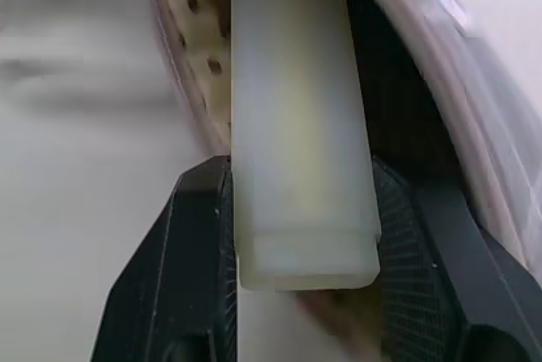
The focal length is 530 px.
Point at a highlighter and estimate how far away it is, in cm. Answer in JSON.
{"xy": [292, 131], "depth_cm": 8.8}
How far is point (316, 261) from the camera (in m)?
0.080
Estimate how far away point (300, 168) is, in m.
0.085
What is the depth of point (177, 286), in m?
0.064
